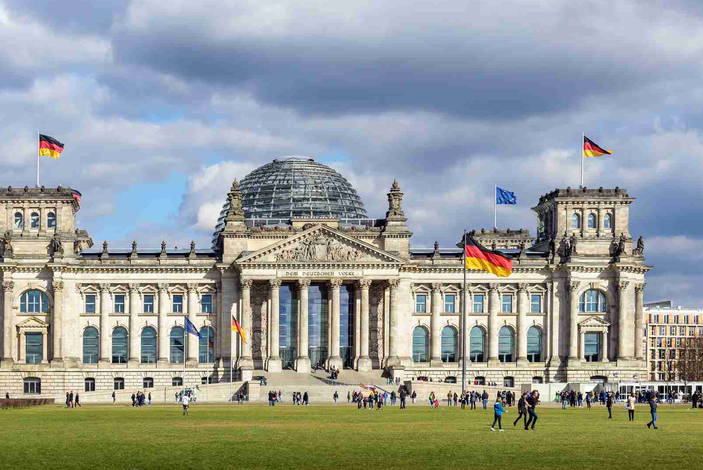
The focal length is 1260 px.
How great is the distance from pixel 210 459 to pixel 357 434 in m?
17.3

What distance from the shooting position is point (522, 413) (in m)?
67.8

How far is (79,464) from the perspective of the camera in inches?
1738

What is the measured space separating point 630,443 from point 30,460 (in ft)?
82.1

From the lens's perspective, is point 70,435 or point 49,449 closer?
point 49,449

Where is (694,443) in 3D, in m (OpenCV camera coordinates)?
(14.69, 8.92, 54.65)

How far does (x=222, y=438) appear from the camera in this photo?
5918 centimetres

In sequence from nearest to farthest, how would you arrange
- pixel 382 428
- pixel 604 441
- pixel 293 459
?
1. pixel 293 459
2. pixel 604 441
3. pixel 382 428

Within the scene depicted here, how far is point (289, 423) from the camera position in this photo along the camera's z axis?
2984 inches

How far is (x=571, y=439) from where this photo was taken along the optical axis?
57905mm

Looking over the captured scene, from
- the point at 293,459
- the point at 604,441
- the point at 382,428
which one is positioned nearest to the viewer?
the point at 293,459

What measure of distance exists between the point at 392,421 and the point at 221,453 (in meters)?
30.7

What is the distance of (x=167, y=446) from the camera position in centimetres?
5306

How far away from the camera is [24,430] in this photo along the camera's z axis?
218ft

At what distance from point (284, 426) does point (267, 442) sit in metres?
15.7

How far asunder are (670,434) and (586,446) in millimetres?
10878

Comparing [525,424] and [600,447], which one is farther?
[525,424]

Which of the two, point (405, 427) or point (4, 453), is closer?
point (4, 453)

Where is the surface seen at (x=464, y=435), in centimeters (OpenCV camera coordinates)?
(551, 974, 6188)

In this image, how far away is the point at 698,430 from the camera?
66.0m

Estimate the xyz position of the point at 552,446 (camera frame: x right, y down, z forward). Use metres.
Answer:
(8.27, 8.71, 52.32)

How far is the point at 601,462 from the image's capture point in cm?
4466

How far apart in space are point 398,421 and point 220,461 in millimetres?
34149
